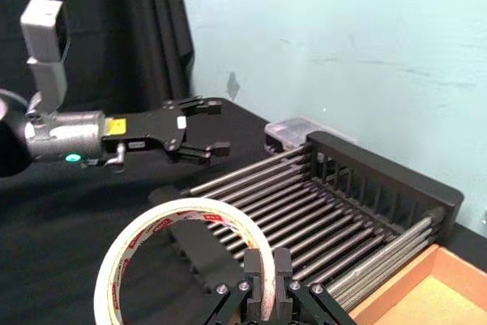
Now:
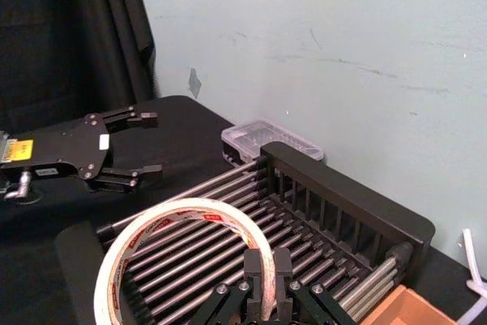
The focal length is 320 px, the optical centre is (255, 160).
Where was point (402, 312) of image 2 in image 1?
[433, 268]
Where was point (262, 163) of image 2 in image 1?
[308, 148]
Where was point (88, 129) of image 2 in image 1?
[167, 112]
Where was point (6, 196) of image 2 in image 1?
[107, 162]
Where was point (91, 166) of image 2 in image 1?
[173, 141]
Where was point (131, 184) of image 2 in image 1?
[206, 156]
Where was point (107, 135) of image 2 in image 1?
[183, 117]
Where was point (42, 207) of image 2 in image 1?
[111, 185]
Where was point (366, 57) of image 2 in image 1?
[401, 58]
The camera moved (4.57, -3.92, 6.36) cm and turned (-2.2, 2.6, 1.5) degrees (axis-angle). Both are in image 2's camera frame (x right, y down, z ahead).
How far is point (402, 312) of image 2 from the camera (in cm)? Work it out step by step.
In image 1: (433, 268)
Lens distortion: small
Corrected for the turn = (433, 268) rotated by (2.2, -2.6, -1.5) degrees = (415, 248)
Parallax in y = 248 - 312 = -64 px
Pixels from centre = 248 - 160 = 88 px
Depth = (focal length * move down - pixels from centre * move ahead) / parallax = (320 * (-3.92) - 88 * 6.36) / (-64) = (-1254.4 - 559.68) / (-64) = -1814.08 / (-64) = 28.3 cm
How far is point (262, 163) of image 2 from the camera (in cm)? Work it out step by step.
In image 1: (308, 148)
Lens distortion: small
Corrected for the turn = (308, 148) rotated by (2.2, -2.6, -1.5) degrees = (293, 135)
Parallax in x = 293 - 262 = 31 px
Pixels from centre = 293 - 255 = 38 px
Depth = (focal length * move right - pixels from centre * move ahead) / parallax = (320 * 4.57 - 38 * 6.36) / 31 = (1462.4 - 241.68) / 31 = 1220.72 / 31 = 39.4 cm
